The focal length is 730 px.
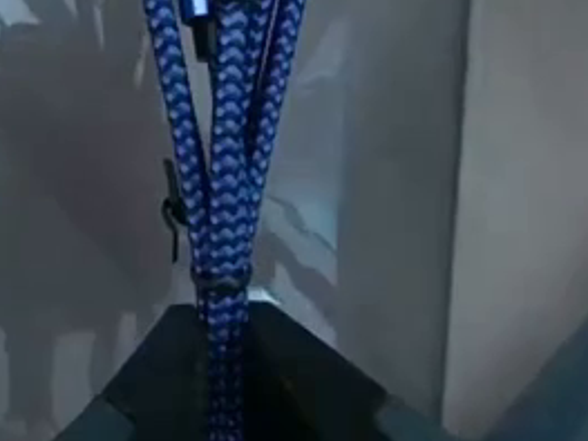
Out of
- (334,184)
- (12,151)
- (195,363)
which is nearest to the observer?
(195,363)

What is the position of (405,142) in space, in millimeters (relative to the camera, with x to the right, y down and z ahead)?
(23, -17, 162)

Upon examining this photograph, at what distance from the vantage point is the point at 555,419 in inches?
7.11

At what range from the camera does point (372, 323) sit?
164 millimetres

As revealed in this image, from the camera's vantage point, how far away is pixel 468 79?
165 millimetres

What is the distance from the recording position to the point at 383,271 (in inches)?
6.43

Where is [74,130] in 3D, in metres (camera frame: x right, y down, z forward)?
(-0.044, -0.018, 0.139)

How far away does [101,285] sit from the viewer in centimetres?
14.5

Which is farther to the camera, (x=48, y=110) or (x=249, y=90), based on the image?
(x=48, y=110)

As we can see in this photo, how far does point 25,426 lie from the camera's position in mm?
144

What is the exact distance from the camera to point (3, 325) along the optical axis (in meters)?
0.140

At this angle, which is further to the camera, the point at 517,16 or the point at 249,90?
the point at 517,16

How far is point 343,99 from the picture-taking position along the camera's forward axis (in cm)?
15.6

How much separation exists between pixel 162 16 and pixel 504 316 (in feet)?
0.381

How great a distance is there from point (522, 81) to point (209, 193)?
0.326 feet

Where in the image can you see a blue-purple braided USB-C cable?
(229, 70)

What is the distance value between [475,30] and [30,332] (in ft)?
0.371

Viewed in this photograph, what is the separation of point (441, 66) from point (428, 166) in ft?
0.070
